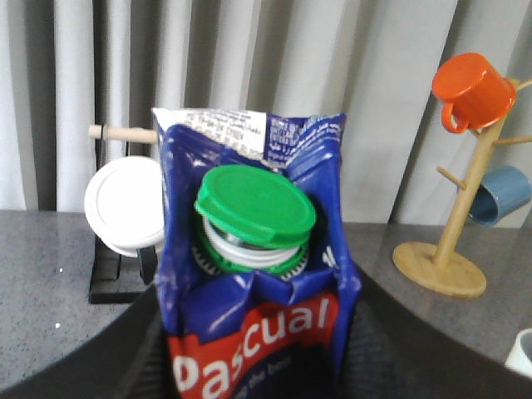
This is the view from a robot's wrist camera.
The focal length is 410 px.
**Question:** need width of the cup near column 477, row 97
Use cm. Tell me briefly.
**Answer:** The cup near column 477, row 97 is roughly 7.7 cm across.

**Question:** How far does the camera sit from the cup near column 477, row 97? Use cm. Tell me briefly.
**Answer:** The camera sees the cup near column 477, row 97 at a depth of 46.5 cm.

